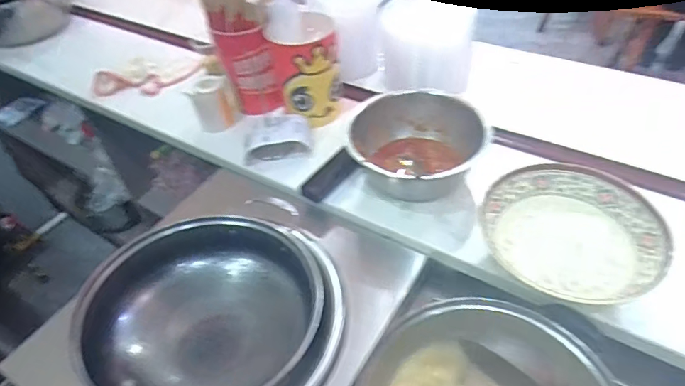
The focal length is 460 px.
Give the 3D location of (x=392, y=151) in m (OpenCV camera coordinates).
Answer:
(0.083, -0.069, 0.755)

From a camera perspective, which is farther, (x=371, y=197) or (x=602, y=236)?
(x=371, y=197)

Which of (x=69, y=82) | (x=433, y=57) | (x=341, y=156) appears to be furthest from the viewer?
(x=69, y=82)

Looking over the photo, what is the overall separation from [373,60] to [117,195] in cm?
84.9

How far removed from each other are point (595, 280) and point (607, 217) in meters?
0.098

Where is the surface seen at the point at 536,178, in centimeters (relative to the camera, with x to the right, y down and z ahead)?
(26.3, -1.9, 62.3)

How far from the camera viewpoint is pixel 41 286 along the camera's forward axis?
1.633m

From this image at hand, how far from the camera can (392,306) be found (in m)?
0.615

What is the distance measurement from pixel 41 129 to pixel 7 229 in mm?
387

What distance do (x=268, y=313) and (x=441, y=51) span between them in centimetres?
57.6

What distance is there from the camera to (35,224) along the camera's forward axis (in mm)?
1840

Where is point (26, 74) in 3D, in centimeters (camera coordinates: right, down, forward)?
(-81.7, -30.7, 119.3)

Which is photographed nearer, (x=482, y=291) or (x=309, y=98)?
(x=482, y=291)

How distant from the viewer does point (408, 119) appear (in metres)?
0.775

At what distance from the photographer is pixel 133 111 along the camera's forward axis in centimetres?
98.6

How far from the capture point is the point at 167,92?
965mm

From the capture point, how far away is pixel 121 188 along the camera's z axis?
52.29 inches

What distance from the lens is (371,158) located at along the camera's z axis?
2.428 feet

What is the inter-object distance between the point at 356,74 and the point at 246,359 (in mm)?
601

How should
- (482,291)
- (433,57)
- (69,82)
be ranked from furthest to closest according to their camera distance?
(69,82) → (433,57) → (482,291)

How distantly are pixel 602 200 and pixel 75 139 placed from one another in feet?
5.340

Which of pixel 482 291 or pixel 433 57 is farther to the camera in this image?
pixel 433 57

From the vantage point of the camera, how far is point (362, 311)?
0.607m
